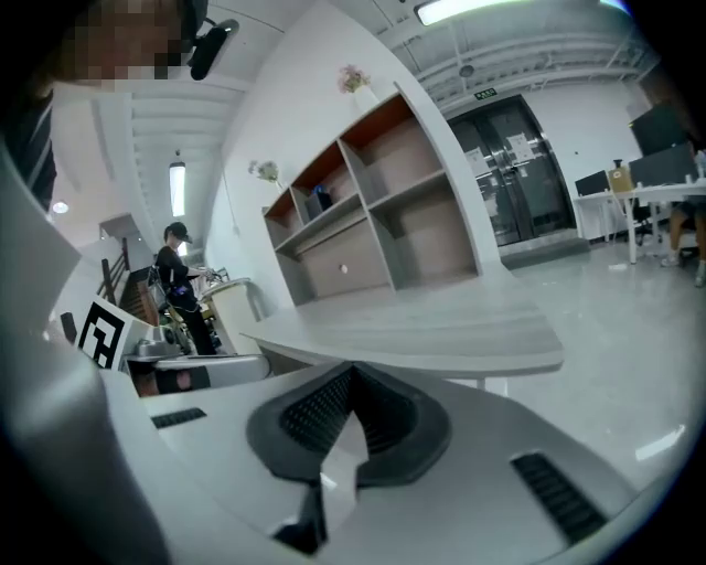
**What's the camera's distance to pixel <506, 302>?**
6.9 in

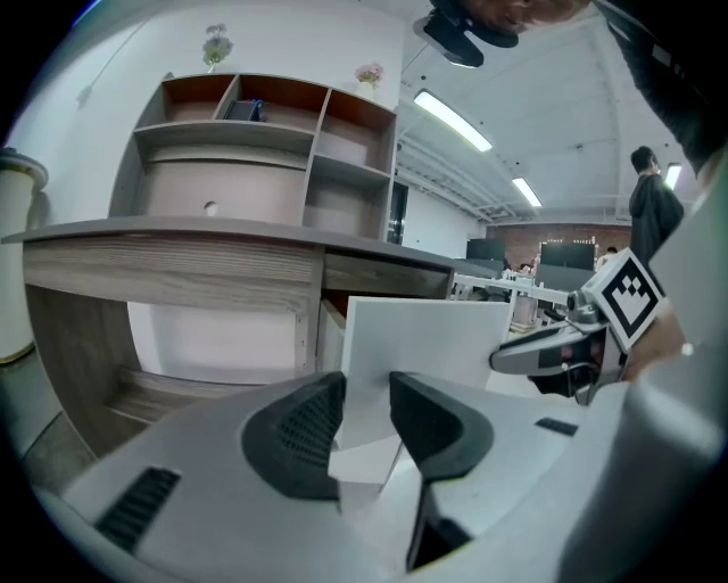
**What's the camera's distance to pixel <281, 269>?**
5.3 in

